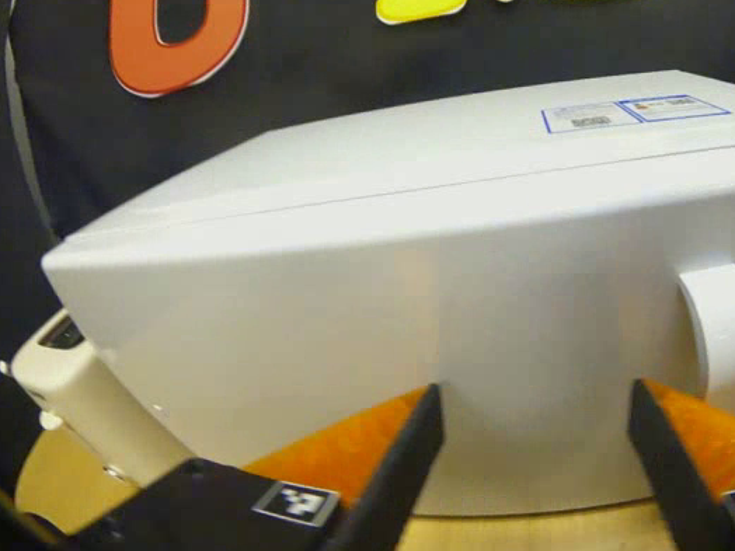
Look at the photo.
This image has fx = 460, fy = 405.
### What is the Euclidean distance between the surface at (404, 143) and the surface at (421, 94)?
From the surface at (404, 143) to the surface at (421, 94) it is 31.7 cm.

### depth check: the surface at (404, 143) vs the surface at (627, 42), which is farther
Comparing the surface at (627, 42) and the surface at (404, 143), the more distant object is the surface at (627, 42).

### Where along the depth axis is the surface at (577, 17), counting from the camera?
The camera is separated from the surface at (577, 17) by 36.8 cm.

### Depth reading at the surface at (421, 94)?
Measured from the camera, the surface at (421, 94) is 46.4 cm away.

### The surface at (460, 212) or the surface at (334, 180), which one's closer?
When the surface at (334, 180) and the surface at (460, 212) are compared by distance to the camera, the closer is the surface at (460, 212).

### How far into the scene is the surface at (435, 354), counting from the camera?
The surface at (435, 354) has a depth from the camera of 15.1 cm.

